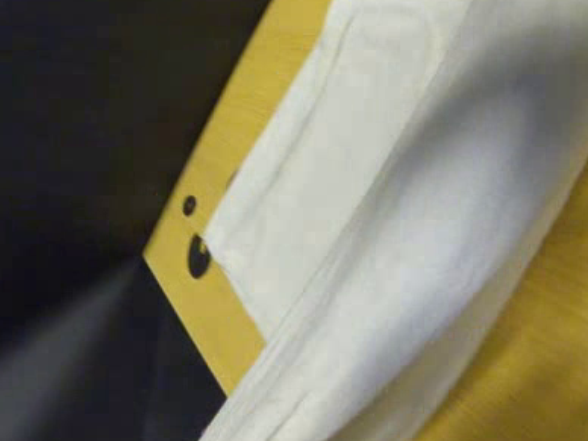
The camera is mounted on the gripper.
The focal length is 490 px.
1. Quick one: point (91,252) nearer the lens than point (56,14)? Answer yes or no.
no
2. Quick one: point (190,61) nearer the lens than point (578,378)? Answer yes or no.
no
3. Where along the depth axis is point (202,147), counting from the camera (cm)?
Close to 50.5 cm.
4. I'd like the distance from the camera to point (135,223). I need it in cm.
Maybe 50.0 cm.
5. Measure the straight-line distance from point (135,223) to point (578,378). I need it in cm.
~44.4 cm
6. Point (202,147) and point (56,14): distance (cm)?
They're about 22.3 cm apart.
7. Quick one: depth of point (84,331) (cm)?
Looks like 46.8 cm.
